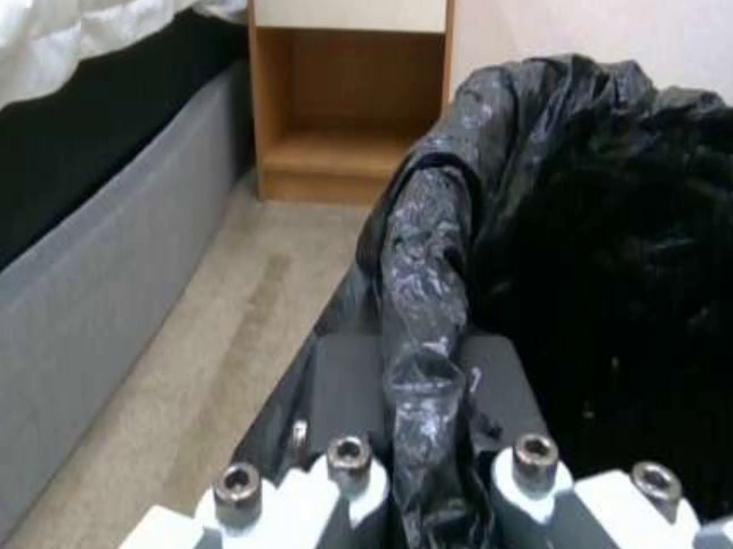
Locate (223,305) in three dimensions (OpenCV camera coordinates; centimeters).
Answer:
(-23.9, 3.9, 92.2)

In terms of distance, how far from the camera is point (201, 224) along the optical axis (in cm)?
100.1

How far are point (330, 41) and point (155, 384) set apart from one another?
836mm

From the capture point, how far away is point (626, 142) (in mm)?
175

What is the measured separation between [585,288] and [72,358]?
2.094 ft

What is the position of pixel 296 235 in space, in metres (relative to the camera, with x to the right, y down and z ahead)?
(-0.139, -0.056, 1.100)

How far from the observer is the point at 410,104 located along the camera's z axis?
1.414 metres

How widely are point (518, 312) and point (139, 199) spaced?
0.718 metres

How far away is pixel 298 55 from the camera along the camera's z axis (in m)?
1.406

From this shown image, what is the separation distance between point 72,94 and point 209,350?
0.317 m

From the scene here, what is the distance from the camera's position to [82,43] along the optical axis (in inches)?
25.09

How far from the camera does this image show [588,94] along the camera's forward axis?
16.7 centimetres

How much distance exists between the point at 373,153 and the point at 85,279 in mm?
697

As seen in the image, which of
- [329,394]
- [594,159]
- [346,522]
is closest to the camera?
[346,522]

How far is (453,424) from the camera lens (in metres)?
0.096

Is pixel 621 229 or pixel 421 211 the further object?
pixel 621 229

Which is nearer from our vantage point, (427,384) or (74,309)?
(427,384)

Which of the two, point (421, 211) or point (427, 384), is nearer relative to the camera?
point (427, 384)

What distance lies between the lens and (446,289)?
0.115 m

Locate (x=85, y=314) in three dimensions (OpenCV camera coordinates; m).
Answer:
(-0.349, 0.037, 0.680)

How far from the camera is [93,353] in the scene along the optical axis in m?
0.698

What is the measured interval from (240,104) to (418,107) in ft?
1.433

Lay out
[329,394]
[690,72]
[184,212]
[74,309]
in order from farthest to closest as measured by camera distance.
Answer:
[690,72] > [184,212] > [74,309] > [329,394]
